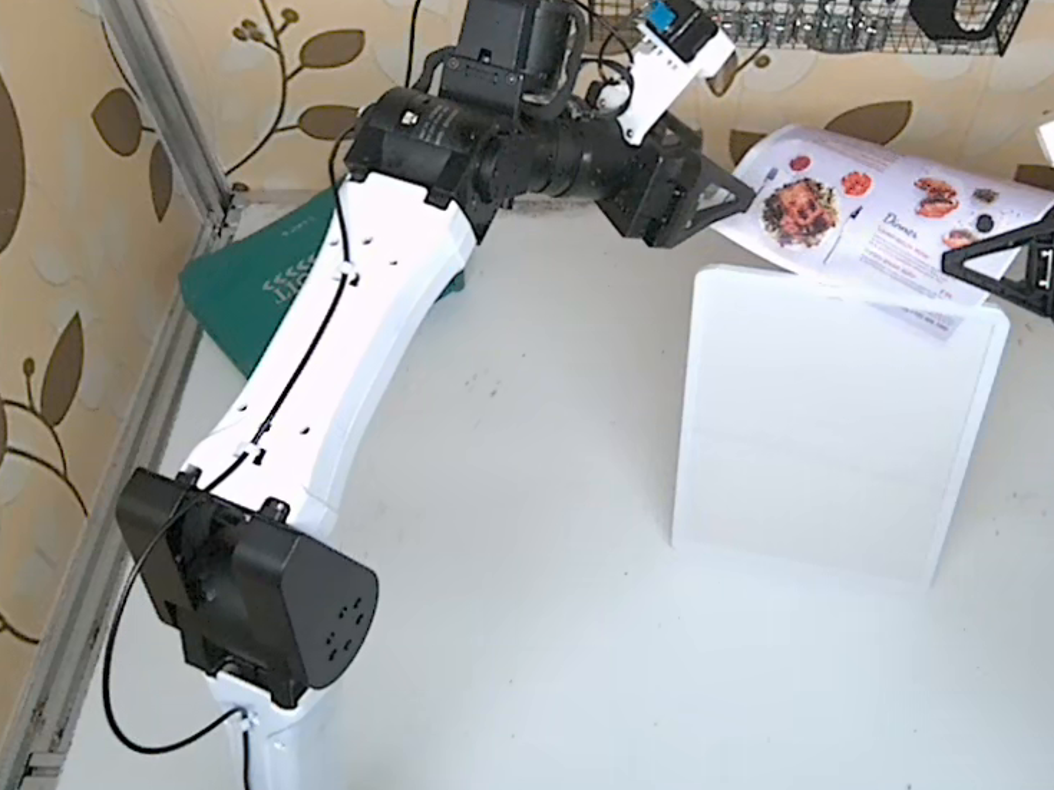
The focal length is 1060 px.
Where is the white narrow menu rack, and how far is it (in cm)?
(782, 387), 78.1 cm
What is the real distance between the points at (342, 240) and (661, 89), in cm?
23.1
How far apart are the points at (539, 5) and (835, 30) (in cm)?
37.3
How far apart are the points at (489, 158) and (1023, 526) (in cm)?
67.3
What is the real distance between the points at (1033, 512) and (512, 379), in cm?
51.7
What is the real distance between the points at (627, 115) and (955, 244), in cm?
24.9
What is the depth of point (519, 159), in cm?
58.3
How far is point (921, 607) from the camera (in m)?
0.912
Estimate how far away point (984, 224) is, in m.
0.733
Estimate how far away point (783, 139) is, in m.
0.807
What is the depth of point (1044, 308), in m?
0.718
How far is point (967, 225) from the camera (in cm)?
73.5
